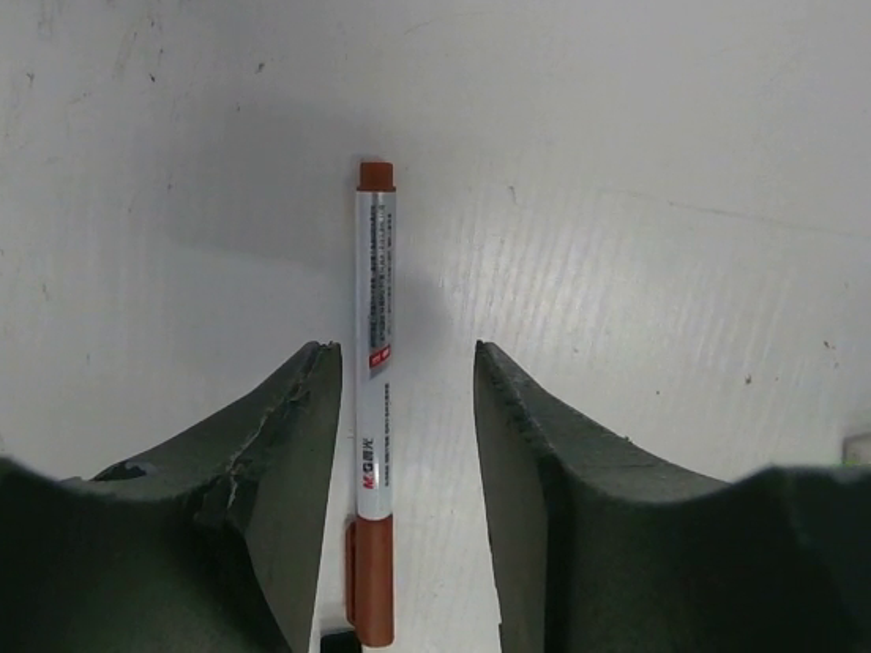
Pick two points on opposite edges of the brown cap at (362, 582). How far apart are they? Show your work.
Real span ≈ 1.4 cm
Endpoints: (346, 582), (392, 582)
Apparent span = 392 - 346 = 46 px
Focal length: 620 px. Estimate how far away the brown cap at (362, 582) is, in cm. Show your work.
Distance = focal length · real span / apparent span = 620 · 1.4 / 46 = 18.9 cm
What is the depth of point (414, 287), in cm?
17.5
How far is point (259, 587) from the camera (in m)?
0.07
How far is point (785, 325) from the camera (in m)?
0.19
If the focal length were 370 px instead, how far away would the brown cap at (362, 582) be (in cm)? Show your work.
Distance = focal length · real span / apparent span = 370 · 1.4 / 46 = 11.3 cm
